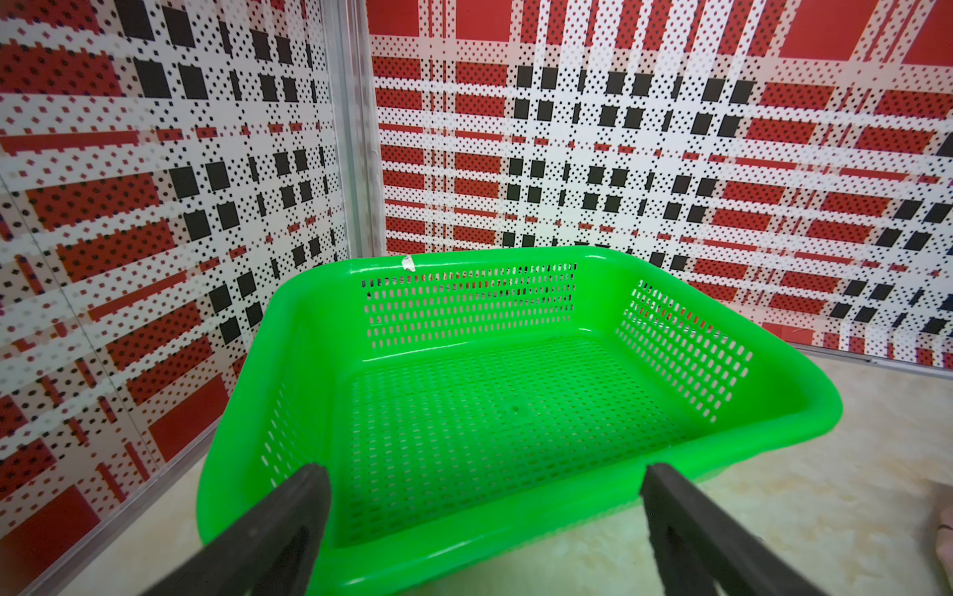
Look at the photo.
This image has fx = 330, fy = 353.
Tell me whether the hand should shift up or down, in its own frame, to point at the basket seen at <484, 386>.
Down.

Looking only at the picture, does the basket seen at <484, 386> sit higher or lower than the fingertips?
Higher.

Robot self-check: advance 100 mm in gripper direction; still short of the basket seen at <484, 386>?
Yes.

